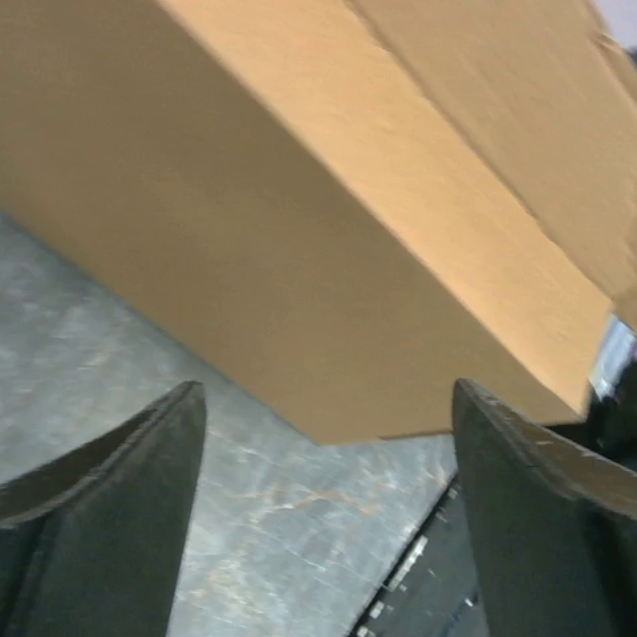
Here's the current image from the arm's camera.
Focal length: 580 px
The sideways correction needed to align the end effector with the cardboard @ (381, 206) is 0.017 m right.
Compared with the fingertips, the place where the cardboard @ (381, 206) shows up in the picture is higher.
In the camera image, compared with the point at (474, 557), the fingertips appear higher.
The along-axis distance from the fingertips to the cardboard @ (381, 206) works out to 0.060 m.
